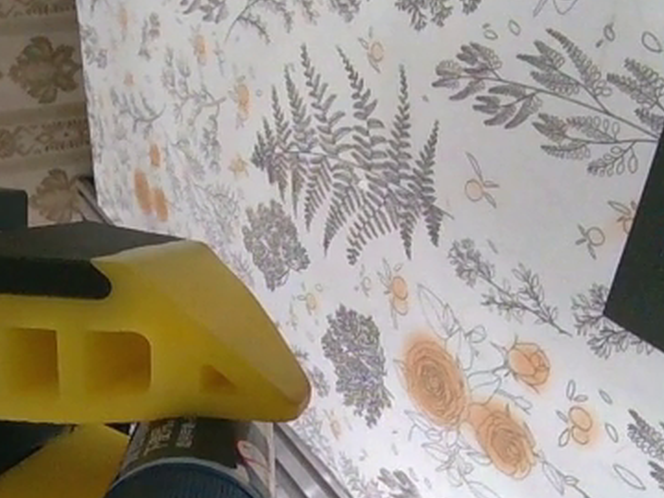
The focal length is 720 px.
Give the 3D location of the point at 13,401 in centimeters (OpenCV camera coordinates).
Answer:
(-4.8, 2.3, 10.3)

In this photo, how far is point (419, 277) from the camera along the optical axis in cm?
31.0

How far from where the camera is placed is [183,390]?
107 millimetres

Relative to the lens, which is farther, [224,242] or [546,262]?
[224,242]

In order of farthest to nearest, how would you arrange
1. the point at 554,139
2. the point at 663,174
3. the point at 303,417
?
the point at 303,417 > the point at 554,139 > the point at 663,174

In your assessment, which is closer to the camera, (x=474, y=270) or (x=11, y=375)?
(x=11, y=375)

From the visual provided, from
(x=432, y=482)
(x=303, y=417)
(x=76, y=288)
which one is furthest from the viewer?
(x=303, y=417)

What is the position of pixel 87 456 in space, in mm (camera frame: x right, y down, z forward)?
(-48, 41, 135)

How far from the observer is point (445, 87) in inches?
10.80

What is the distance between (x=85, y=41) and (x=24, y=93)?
120 millimetres

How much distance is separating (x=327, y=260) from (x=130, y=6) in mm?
284

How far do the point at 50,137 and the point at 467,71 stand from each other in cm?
59.7

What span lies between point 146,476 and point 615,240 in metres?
0.18

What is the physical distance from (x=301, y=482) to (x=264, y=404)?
357mm

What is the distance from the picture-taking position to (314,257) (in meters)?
0.38

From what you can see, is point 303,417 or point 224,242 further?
point 224,242

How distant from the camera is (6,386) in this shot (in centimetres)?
10.3

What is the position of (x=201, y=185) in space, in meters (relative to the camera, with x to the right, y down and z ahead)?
(-0.089, -0.043, 0.485)

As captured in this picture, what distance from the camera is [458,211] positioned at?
0.926 feet

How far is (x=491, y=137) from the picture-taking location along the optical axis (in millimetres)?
260

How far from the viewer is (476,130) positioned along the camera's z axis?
265mm

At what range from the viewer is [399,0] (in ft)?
0.93

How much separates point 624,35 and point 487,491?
0.18 m
